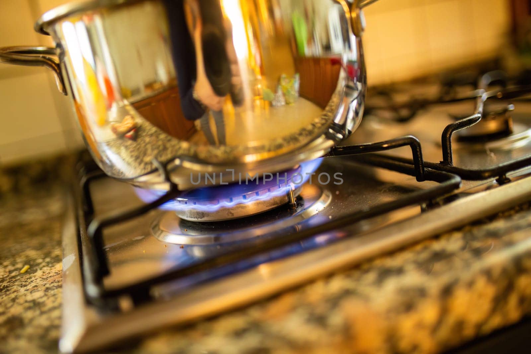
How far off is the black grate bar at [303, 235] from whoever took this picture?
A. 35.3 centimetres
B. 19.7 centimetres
A
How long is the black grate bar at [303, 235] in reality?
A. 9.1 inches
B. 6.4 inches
A
